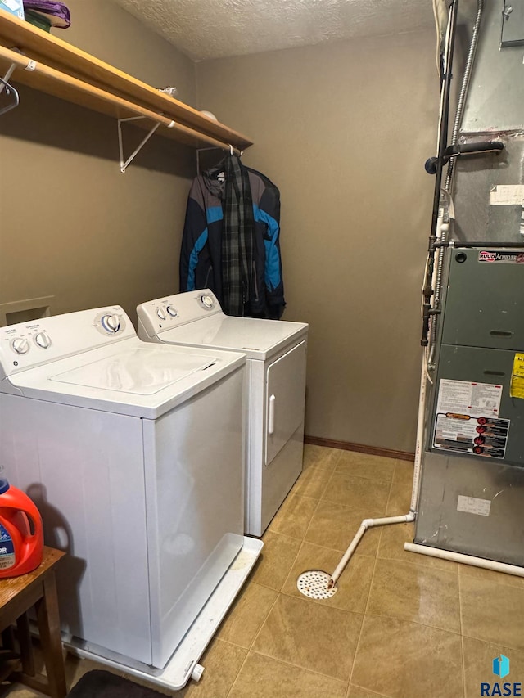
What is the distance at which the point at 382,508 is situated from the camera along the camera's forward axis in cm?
229

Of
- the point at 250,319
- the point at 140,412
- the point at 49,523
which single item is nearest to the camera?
the point at 140,412

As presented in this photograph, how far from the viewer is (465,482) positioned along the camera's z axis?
1.88 m

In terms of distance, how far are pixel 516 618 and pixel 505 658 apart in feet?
0.69

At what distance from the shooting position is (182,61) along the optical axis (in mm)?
2574

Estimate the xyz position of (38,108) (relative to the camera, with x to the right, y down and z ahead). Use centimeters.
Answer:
(-87, -94, 174)

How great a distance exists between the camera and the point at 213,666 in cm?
144

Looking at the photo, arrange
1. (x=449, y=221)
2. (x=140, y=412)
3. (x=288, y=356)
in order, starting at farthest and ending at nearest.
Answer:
(x=288, y=356), (x=449, y=221), (x=140, y=412)

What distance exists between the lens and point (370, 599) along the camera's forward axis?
172 centimetres

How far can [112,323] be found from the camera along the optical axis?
6.01 ft

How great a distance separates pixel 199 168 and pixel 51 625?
8.25 ft

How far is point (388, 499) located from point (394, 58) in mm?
2331

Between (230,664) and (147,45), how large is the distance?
274 centimetres

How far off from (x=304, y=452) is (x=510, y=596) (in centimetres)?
139

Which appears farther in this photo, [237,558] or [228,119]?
[228,119]

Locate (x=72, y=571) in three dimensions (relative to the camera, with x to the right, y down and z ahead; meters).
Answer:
(-0.60, 0.71, 1.42)

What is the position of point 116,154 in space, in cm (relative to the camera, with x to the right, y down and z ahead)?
(-70, -94, 216)

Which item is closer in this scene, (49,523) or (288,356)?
(49,523)

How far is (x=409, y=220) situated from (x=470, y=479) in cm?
142

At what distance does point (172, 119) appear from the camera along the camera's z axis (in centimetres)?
225

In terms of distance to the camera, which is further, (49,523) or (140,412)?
(49,523)

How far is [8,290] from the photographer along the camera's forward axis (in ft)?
5.58

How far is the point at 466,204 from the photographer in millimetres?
1711
